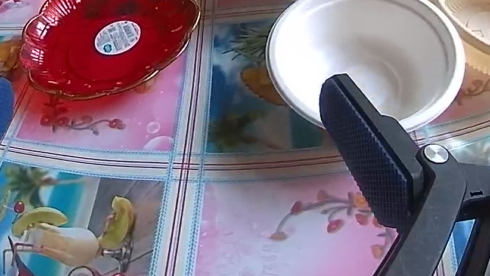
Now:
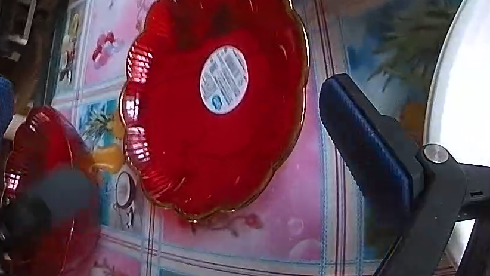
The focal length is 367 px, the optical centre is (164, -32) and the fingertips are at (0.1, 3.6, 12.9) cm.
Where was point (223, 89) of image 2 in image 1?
[116, 42]
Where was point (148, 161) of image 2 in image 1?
[40, 65]
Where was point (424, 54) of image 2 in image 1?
[261, 47]
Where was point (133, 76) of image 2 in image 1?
[46, 14]
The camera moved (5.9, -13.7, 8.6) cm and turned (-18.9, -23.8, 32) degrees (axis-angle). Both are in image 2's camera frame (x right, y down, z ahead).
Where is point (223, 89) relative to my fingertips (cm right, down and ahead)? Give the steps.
Match in image 1: (116, 42)
Lens distortion: small
Corrected for the turn = (116, 42) rotated by (18.9, 23.8, -32) degrees = (279, -104)
Disparity in y = -104 - 89 = -193 px
Pixels from centre = -104 - (-32) = -72 px
Depth = (focal length × move down - pixels from centre × move ahead) / disparity = (367 × (-13.7) - (-72) × 8.6) / (-193) = (-5027.9 - (-619.2)) / (-193) = -4408.7 / (-193) = 22.8 cm
Right of the camera ≈ 3.9 cm
Down from the camera ≈ 7.9 cm
From the fingertips = (right, down, depth) - fingertips = (3.9, 7.9, 22.8) - (0.1, 3.6, 12.9) = (3.8, 4.3, 9.9) cm
Would closing now pinch that exact spot? no
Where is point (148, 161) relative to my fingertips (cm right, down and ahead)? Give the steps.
Match in image 1: (40, 65)
Lens distortion: noticeable, but triangulation still works here
Corrected for the turn = (40, 65) rotated by (18.9, 23.8, -32) degrees = (225, -49)
Disparity in y = -49 - 161 = -210 px
Pixels from centre = -49 - (-32) = -17 px
Depth = (focal length × move down - pixels from centre × move ahead) / disparity = (367 × (-13.7) - (-17) × 8.6) / (-210) = (-5027.9 - (-146.2)) / (-210) = -4881.7 / (-210) = 23.2 cm
Right of the camera ≈ -1.1 cm
Down from the camera ≈ 13.5 cm
From the fingertips = (right, down, depth) - fingertips = (-1.1, 13.5, 23.2) - (0.1, 3.6, 12.9) = (-1.2, 9.9, 10.3) cm
Would closing now pinch that exact spot? no
